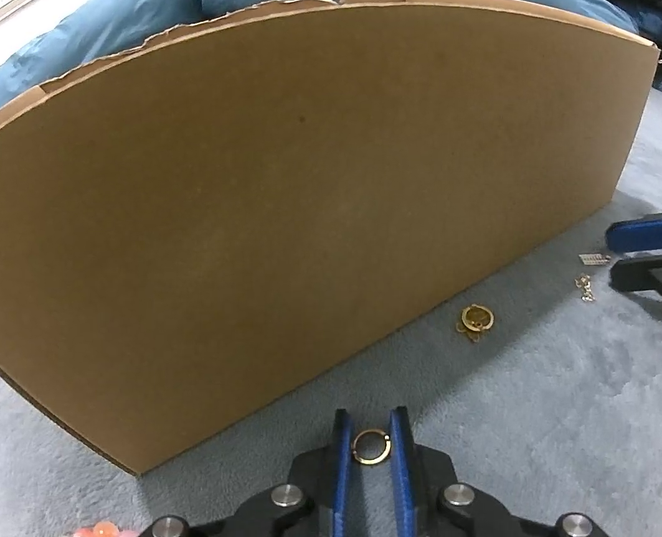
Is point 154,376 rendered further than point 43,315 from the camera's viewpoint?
Yes

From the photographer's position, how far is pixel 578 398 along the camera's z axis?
0.354ft

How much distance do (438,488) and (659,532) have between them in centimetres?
8.7

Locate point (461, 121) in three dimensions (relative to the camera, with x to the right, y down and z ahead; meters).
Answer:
(0.032, -0.039, 0.090)

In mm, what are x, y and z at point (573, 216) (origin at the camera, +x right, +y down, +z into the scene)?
(126, -32, 172)

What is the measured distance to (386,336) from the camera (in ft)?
0.45

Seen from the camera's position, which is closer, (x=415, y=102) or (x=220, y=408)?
(x=415, y=102)

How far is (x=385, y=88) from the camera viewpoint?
73mm

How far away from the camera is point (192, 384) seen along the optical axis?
0.313 ft

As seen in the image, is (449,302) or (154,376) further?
(449,302)

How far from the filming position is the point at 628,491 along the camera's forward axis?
7.9 centimetres

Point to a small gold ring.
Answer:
(370, 448)

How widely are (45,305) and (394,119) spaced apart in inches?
3.22

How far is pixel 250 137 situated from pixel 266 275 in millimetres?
33

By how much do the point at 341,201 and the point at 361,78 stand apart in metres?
0.03

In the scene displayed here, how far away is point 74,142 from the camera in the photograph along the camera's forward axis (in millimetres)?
49

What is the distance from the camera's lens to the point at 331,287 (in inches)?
4.06

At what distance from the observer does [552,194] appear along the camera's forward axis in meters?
0.14
